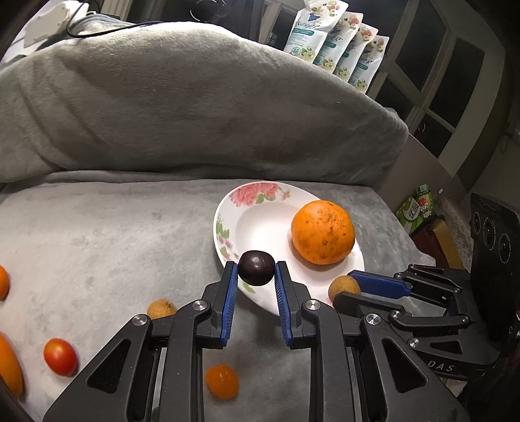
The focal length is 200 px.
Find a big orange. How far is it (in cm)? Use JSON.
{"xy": [322, 232], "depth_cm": 19.2}
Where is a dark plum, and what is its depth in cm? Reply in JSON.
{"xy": [255, 267], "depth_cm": 11.5}
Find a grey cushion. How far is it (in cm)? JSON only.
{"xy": [194, 106], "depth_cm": 18.7}
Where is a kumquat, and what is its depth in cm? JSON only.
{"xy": [223, 381], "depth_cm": 10.2}
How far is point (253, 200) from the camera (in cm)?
23.9
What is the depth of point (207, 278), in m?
0.18
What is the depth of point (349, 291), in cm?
13.3
